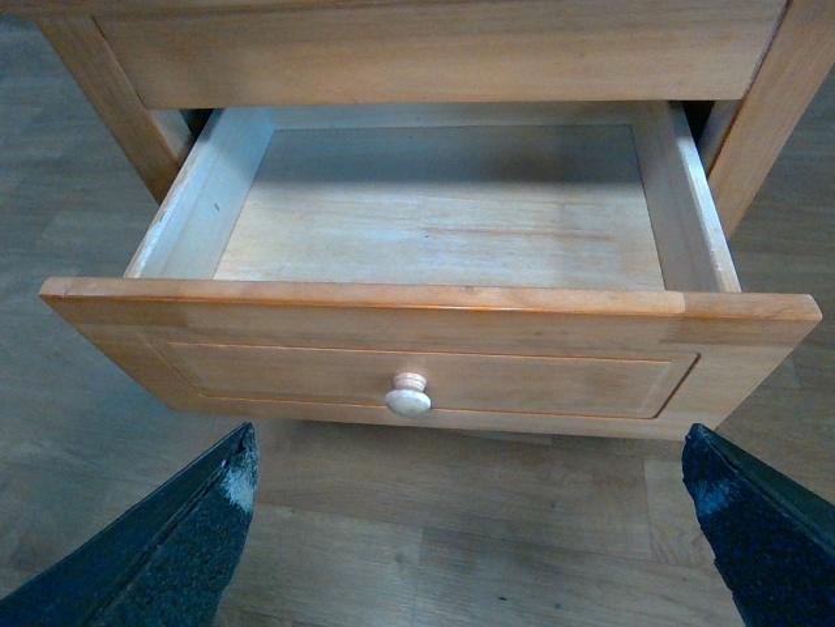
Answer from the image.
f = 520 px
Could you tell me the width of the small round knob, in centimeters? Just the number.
2.1
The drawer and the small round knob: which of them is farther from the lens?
small round knob
